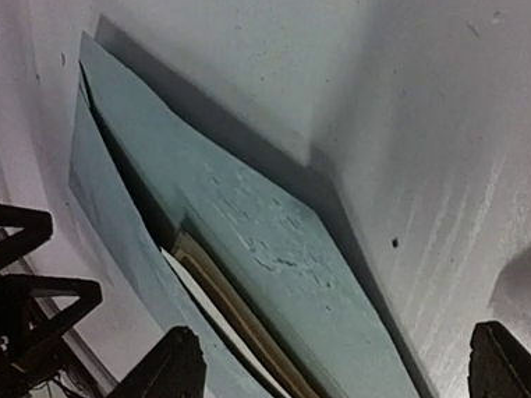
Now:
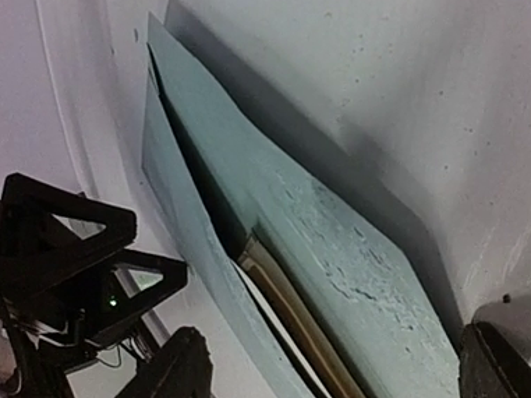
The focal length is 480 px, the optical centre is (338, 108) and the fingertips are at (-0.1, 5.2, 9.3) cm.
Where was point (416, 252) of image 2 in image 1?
[324, 210]
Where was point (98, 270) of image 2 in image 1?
[18, 292]
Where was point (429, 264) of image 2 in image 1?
[336, 219]
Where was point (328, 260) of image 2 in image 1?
[251, 237]
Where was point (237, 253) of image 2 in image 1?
[169, 247]
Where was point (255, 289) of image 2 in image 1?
[189, 279]
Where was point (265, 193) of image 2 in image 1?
[192, 184]
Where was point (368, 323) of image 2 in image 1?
[291, 290]
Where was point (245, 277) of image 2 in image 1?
[179, 268]
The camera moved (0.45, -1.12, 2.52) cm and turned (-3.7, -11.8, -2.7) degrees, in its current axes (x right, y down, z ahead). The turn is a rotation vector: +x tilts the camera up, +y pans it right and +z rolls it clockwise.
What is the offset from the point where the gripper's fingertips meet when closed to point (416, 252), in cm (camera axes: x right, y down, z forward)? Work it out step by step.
In image 1: (324, 210)
Lens distortion: small
Without the rotation = (324, 210) rotated by (3.7, 11.8, 2.7) degrees = (419, 181)
Parallax in y = 181 - 252 = -71 px
Pixels from centre = 181 - 108 = 73 px
Depth = (focal length * move down - pixels from centre * move ahead) / parallax = (480 * (-1.12) - 73 * 2.52) / (-71) = (-537.6 - 183.96) / (-71) = -721.56 / (-71) = 10.2 cm
Right of the camera = (x - centre x) * depth / focal length = (416 - 338) * 10.2 / 480 = 1.7 cm
Down from the camera = (y - centre y) * depth / focal length = (252 - 108) * 10.2 / 480 = 3.1 cm
Offset = (right, down, depth) - fingertips = (1.7, 3.1, 10.2) - (-0.1, 5.2, 9.3) = (1.8, -2.1, 0.9) cm
Is that point where the fingertips would close? no
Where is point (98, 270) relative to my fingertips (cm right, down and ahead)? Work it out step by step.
In image 1: (18, 292)
Lens distortion: too large to triangulate
Depth: about 25.4 cm
Right of the camera: about -14.5 cm
Down from the camera: about 9.7 cm
Offset = (right, down, depth) - fingertips = (-14.5, 9.7, 25.4) - (-0.1, 5.2, 9.3) = (-14.4, 4.5, 16.1) cm
Is that point where the fingertips would close? no
